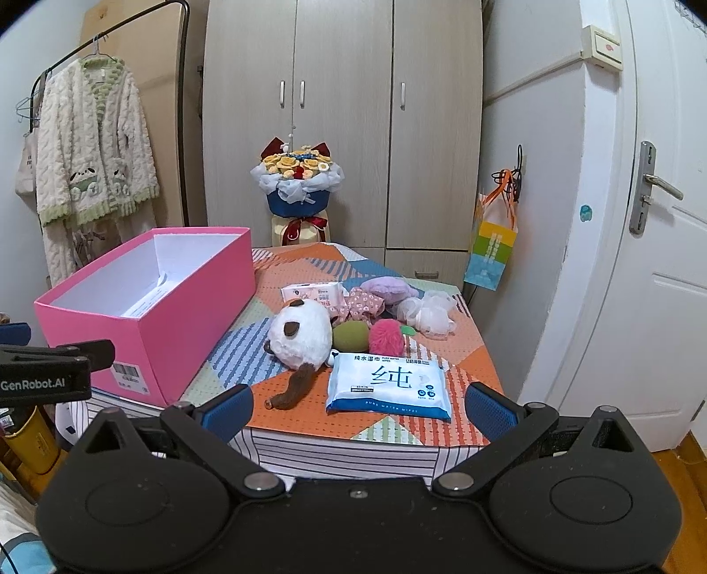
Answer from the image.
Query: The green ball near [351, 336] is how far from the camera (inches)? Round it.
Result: 15 inches.
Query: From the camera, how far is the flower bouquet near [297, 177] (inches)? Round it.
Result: 35 inches.
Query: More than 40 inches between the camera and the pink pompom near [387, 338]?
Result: Nope.
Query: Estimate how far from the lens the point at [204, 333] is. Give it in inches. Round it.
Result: 14 inches.
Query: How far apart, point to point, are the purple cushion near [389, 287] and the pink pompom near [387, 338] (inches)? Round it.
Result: 4 inches.
